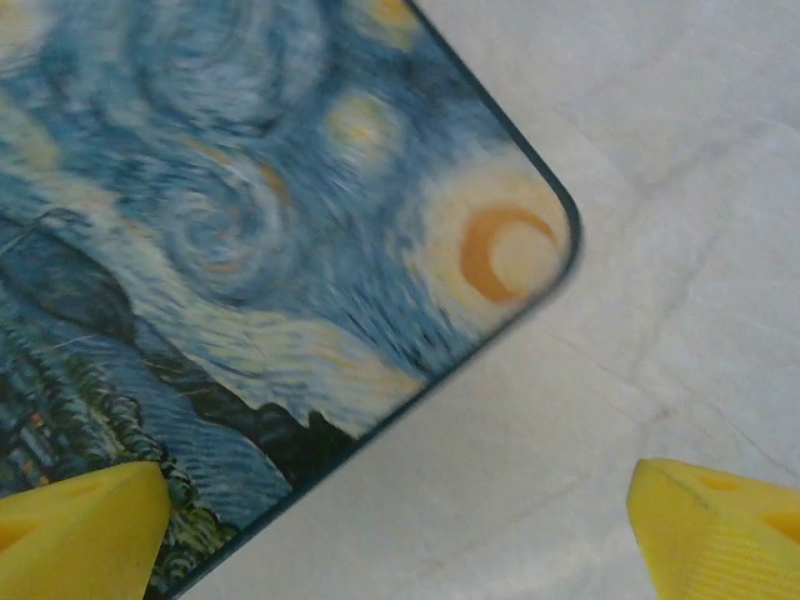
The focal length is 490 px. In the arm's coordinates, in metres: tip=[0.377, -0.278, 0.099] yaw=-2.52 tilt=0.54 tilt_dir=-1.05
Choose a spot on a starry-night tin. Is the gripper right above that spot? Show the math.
Starry-night tin: at (250, 211)
Going straight down, the gripper lands at: (381, 420)
Error right in the image ≈ -0.046 m
Error up in the image ≈ 0.072 m
Image right, in the arm's axes = (cos(yaw), sin(yaw)) = (cos(-2.52), sin(-2.52)) = (-0.813, -0.582)
Image up, in the arm's axes = (-sin(yaw), cos(yaw)) = (0.582, -0.813)
Move = error right × image right + error up × image up = -0.046 × (-0.813, -0.582) + 0.072 × (0.582, -0.813) = (0.079, -0.032) m
Target = tip + move = (0.377, -0.278) + (0.079, -0.032) = (0.456, -0.310) m
Distance to move = √(0.079² + (-0.032)²) = 0.085 m
Lined up (within 0.02 m)? 0.085 ≥ 0.02, so no
